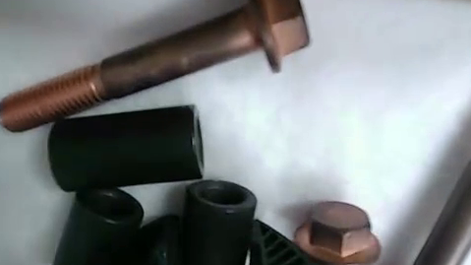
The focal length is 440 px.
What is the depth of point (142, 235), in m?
0.128
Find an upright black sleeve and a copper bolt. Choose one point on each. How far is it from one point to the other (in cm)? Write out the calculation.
Upright black sleeve: pixel (212, 250), depth ≈ 12.3 cm
Copper bolt: pixel (167, 55), depth ≈ 11.2 cm
Offset across the image ≈ 5.3 cm
Depth offset = 12.3 - 11.2 = 1.1 cm
Straight-line distance = sqrt(offset across the image^2 + depth offset^2) = sqrt(5.3^2 + 1.1^2) = 5.4 cm
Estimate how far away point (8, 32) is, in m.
0.120
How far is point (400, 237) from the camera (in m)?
0.137
